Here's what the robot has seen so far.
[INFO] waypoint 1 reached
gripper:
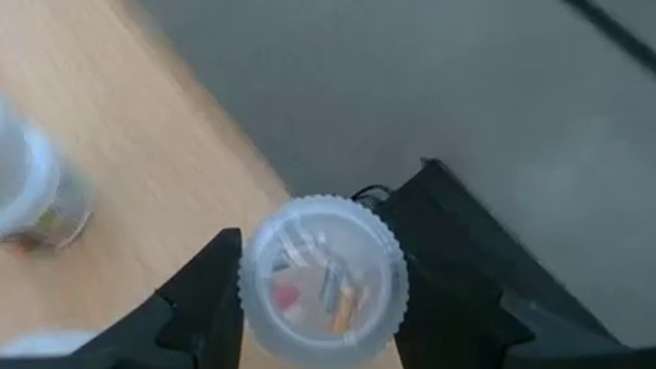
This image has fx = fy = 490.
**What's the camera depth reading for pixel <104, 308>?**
0.144 meters

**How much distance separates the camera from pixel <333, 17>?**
1.102 meters

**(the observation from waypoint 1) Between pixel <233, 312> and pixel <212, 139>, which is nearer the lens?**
pixel <233, 312>

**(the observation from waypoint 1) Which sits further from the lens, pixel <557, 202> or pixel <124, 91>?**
pixel <557, 202>

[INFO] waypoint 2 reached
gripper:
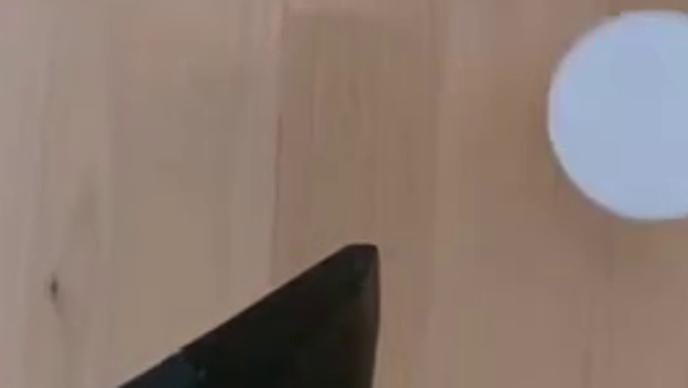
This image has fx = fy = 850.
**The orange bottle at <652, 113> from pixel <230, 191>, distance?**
0.129 meters

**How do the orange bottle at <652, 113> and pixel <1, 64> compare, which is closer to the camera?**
the orange bottle at <652, 113>

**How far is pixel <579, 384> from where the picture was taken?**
0.230 meters

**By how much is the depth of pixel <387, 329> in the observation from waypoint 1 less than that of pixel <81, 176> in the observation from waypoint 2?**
0.168 meters

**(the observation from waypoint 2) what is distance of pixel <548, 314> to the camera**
0.232 meters

